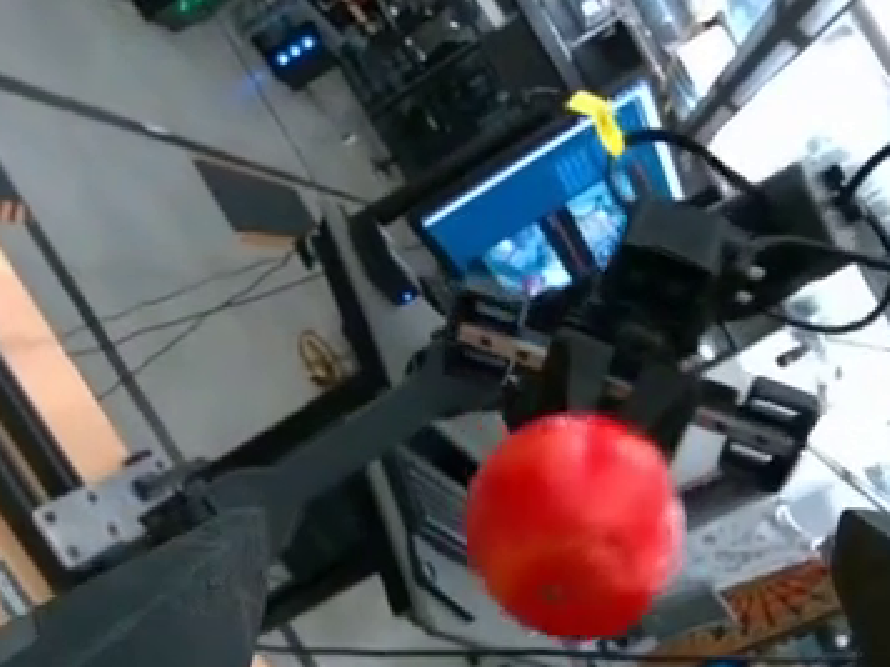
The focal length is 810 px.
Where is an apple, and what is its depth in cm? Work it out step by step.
Location: (578, 523)
Edge pixels: (576, 413), (576, 638)
Span in the image = 638 - 413 = 225 px
True span ≈ 7.9 cm
Depth = focal length × true span / span in the image = 810 × 7.9 / 225 = 28.4 cm
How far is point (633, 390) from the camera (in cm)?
36.7
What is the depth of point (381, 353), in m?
1.232
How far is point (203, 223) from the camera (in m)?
3.504
